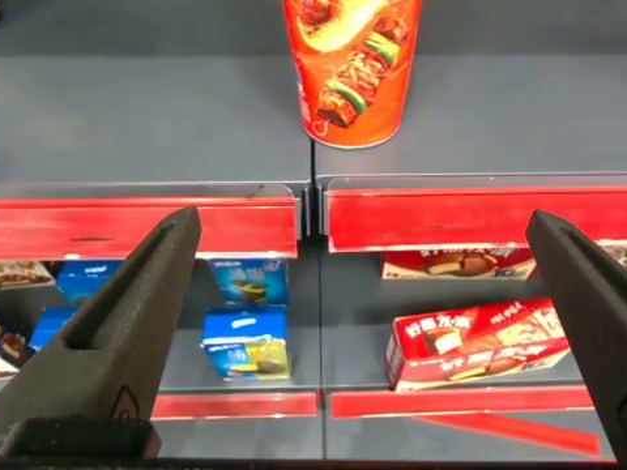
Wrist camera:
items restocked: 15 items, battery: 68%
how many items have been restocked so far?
15 items
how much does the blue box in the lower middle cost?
can't tell, no price is readable
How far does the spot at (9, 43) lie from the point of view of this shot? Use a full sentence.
The spot at (9, 43) is at a depth of 0.360 meters.
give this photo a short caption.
a gripper reaches toward grey store shelves holding a few colorful snack packages.
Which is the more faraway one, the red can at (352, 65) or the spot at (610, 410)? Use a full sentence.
As for the red can at (352, 65) and the spot at (610, 410), the farther away is the red can at (352, 65).
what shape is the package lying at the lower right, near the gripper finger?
it's a long rectangular box.
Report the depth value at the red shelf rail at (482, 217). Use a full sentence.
The depth at the red shelf rail at (482, 217) is 0.264 meters.
